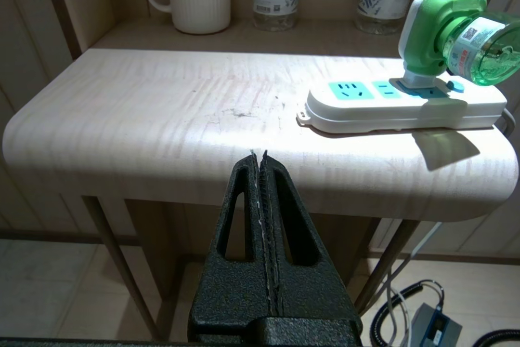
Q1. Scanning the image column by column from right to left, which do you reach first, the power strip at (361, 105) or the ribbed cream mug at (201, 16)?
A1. The power strip

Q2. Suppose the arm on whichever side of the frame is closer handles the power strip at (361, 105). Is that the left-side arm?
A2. No

